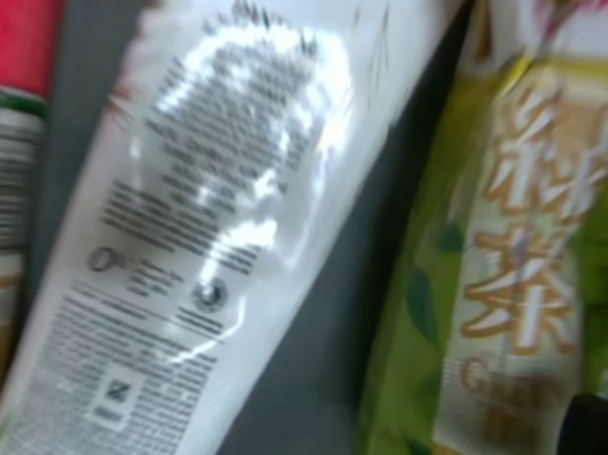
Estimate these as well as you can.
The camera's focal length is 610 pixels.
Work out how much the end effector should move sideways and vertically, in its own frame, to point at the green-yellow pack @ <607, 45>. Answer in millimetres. right: 67 mm; up: 52 mm
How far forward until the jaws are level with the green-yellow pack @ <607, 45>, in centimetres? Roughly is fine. 4 cm
